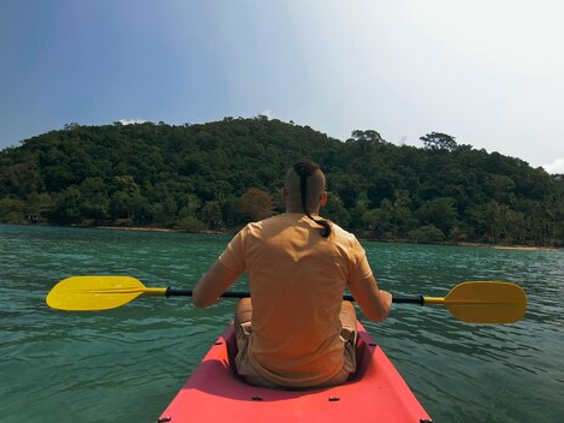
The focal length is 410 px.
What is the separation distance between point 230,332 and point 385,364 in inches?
60.4

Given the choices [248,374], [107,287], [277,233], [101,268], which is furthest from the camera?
[101,268]

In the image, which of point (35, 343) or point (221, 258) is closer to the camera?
point (221, 258)

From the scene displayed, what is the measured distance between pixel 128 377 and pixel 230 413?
305 centimetres

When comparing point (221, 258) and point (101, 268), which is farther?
point (101, 268)

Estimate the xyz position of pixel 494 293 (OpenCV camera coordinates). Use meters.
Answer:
(2.33, 0.90, 4.40)

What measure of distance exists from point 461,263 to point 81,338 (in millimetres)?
29573

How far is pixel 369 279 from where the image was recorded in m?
2.53

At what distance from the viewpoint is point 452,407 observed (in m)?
4.35

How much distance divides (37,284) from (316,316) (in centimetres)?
1198

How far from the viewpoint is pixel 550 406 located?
4.50 metres

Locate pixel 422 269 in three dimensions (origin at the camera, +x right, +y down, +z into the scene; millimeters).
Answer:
(7924, 3290, 22882)

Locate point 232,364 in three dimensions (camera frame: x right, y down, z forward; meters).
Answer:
(-0.41, 1.30, 3.52)

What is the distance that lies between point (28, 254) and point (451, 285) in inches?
818

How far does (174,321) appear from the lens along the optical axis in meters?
7.82

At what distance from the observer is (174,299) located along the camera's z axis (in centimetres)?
1003

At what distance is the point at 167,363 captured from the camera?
550cm

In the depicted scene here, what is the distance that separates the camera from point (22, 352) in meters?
5.75

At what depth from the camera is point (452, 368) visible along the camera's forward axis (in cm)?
562

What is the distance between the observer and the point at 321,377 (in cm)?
269

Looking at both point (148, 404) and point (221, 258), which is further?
point (148, 404)

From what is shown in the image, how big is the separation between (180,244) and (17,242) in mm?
13866

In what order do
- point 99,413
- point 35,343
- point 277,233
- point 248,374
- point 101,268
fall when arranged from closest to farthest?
point 277,233 < point 248,374 < point 99,413 < point 35,343 < point 101,268
